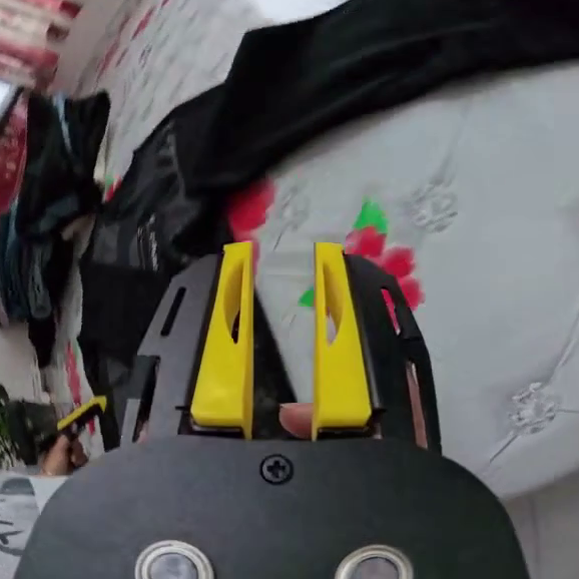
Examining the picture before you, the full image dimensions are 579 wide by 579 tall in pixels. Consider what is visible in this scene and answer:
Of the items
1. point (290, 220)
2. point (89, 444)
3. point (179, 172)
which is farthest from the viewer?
point (89, 444)

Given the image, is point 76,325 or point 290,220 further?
point 76,325

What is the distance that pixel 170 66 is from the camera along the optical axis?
1.403 ft

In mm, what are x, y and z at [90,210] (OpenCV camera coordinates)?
(-503, -187, 579)

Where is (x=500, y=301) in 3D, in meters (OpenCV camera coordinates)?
(0.133, 0.011, 0.151)

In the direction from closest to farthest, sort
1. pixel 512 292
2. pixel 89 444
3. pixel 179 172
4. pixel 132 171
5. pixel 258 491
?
pixel 258 491
pixel 512 292
pixel 179 172
pixel 132 171
pixel 89 444

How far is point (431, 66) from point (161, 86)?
529 mm

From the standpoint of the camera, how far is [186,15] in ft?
1.396

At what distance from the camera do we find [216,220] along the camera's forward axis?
0.949ft

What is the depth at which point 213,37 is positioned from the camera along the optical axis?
1.129 feet

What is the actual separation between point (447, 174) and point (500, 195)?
0.040 metres

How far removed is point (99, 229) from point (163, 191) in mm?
308

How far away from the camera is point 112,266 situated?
46.3 cm

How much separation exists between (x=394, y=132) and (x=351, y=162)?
0.141 ft

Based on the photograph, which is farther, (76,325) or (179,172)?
(76,325)

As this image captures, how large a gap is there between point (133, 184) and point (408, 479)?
21.84 inches

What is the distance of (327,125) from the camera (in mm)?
220

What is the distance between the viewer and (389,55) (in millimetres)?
177

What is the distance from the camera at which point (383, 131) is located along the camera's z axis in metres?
0.195

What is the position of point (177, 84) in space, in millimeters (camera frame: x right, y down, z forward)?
(-201, -370, 397)

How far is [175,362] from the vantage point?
0.073 meters

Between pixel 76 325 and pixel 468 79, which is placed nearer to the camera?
pixel 468 79

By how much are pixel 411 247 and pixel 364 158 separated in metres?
0.081
